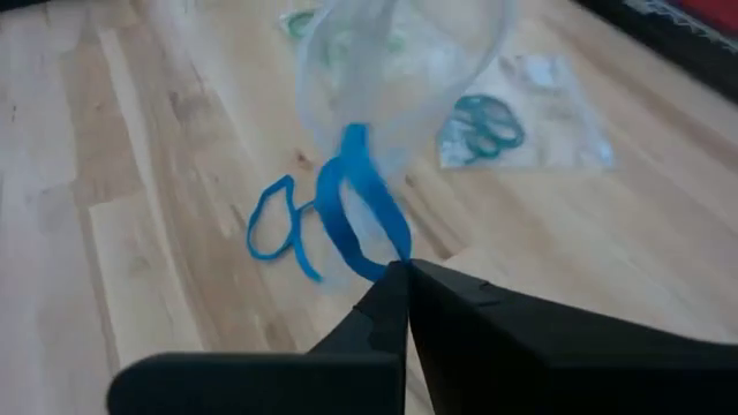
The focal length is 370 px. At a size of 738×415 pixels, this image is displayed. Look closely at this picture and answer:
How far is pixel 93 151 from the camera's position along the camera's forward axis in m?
0.33

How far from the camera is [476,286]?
7.9cm

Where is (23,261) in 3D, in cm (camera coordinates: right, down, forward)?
(-25.5, 3.8, 27.1)

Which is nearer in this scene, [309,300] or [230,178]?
[309,300]

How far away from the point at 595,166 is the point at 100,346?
15.90 inches

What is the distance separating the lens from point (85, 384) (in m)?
0.23

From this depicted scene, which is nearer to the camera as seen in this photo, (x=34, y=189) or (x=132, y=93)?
(x=34, y=189)

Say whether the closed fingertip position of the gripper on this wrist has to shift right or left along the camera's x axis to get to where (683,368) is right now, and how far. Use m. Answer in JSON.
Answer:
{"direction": "right", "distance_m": 0.019}

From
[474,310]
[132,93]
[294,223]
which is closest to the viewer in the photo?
[474,310]

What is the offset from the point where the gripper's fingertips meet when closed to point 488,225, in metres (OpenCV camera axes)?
(0.082, -0.006, 0.185)

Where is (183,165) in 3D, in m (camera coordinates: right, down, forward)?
(-0.162, -0.038, 0.322)

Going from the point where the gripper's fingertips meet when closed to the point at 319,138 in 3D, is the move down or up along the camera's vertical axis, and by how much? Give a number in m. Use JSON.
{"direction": "up", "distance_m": 0.081}

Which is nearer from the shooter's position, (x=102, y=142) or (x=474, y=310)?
(x=474, y=310)

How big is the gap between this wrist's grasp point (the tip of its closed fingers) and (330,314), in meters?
0.16

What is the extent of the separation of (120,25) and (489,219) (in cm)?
46.7

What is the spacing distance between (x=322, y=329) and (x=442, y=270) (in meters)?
0.17

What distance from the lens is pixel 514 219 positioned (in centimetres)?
29.7

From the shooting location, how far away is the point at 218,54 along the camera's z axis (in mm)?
405

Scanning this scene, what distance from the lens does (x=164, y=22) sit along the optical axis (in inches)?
17.21

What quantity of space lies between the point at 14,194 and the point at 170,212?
133 mm

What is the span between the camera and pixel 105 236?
0.28 m

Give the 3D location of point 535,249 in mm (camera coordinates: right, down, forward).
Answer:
(125, 30, 282)

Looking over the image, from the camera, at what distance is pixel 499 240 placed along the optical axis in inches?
11.27

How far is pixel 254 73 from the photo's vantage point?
38.9cm

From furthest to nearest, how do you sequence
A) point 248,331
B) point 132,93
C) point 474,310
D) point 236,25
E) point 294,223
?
point 236,25, point 132,93, point 294,223, point 248,331, point 474,310

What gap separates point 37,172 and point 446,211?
0.35m

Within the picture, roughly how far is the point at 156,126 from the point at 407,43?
274 mm
